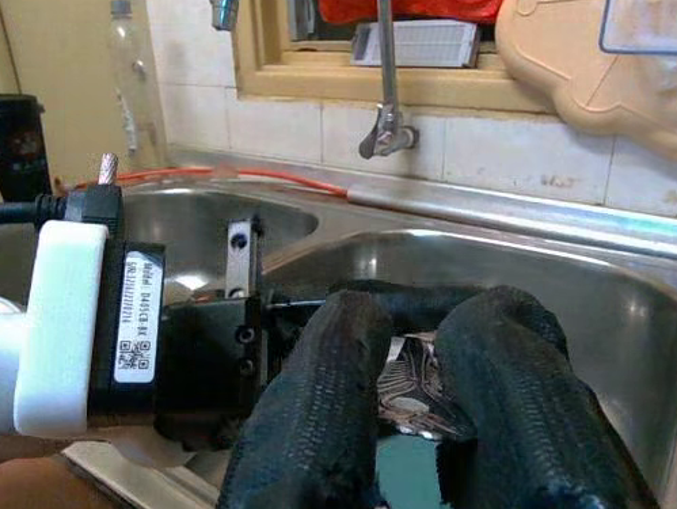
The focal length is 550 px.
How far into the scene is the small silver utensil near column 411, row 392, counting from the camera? 0.098 metres
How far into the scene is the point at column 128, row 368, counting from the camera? 0.125 metres
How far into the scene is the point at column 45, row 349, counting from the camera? 0.121 metres
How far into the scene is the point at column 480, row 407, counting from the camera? 0.071 metres
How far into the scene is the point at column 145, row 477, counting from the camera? 0.278 metres
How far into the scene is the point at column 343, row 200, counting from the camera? 0.703 metres
